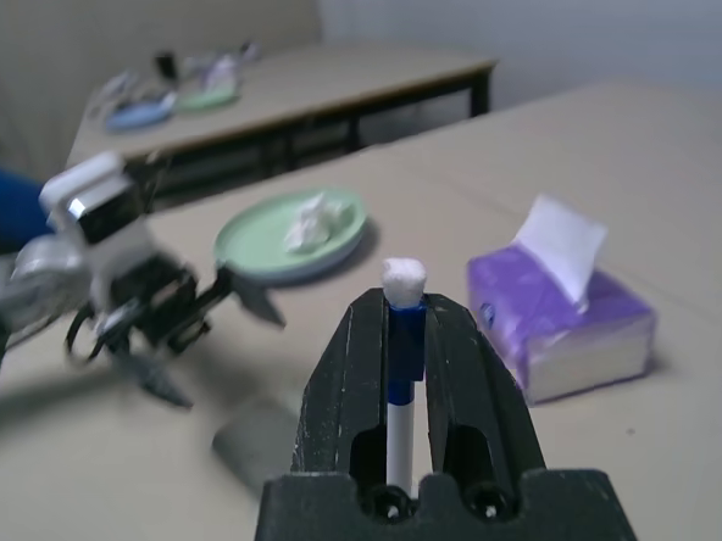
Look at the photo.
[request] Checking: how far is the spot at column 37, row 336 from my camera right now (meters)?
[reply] Roughly 0.499 m.
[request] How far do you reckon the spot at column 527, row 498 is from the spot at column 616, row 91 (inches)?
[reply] Roughly 46.2 in.
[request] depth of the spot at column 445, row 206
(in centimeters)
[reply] Roughly 65.2 cm.
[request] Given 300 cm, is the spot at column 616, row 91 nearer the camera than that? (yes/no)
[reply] Yes.
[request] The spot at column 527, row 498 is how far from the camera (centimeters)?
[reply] Roughly 6.3 cm.
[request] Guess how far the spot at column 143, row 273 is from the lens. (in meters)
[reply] Roughly 0.326 m.
